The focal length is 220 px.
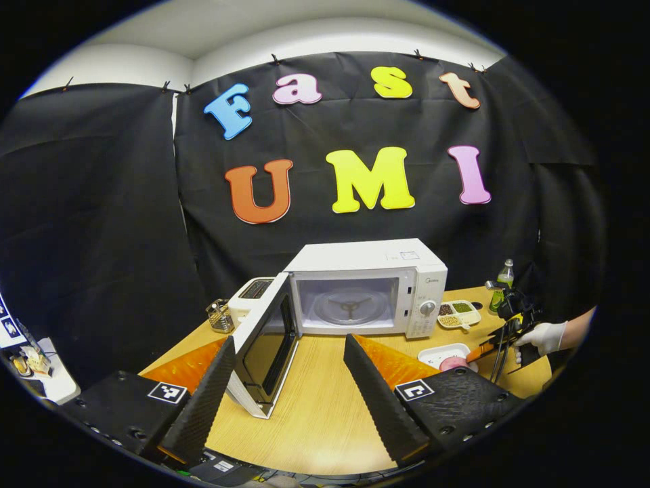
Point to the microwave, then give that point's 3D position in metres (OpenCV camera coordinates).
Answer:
(368, 287), at (0.159, 0.175, 0.751)

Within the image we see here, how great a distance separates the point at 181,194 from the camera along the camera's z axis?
2.964 feet

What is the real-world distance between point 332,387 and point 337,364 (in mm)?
85

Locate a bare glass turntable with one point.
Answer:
[349, 306]

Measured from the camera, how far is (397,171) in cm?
86.0

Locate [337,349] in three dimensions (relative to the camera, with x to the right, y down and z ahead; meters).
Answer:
(0.045, 0.338, 0.551)

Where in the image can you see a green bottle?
(502, 278)

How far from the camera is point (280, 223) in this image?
927mm

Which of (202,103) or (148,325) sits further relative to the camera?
(202,103)

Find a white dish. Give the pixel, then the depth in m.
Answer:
[443,354], 0.448 m

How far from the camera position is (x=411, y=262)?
0.523 meters

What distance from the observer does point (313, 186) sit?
902mm

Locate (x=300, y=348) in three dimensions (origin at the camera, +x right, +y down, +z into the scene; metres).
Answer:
(-0.061, 0.346, 0.567)

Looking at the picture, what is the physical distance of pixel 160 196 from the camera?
2.583 ft

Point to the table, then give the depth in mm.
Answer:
[317,400], 365 mm

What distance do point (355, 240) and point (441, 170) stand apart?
1.779 ft

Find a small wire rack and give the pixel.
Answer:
(220,316)

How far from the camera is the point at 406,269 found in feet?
1.672

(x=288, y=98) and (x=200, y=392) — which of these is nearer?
(x=200, y=392)

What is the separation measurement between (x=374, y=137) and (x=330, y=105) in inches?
10.45

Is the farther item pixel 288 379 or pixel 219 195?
pixel 219 195

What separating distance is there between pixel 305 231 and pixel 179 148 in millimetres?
861

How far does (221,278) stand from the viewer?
0.999 meters
